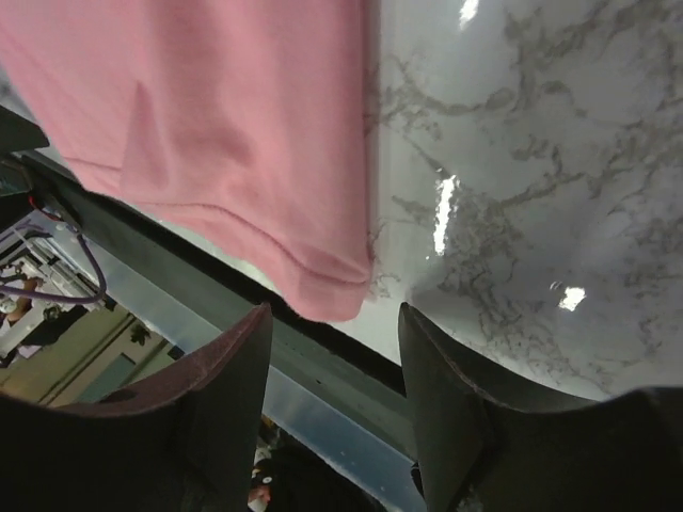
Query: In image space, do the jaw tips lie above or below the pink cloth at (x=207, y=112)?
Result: below
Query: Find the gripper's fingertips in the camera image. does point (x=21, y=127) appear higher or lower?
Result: higher
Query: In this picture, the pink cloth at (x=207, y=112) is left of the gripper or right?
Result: left
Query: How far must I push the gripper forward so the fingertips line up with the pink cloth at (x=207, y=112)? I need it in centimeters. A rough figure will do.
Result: 3
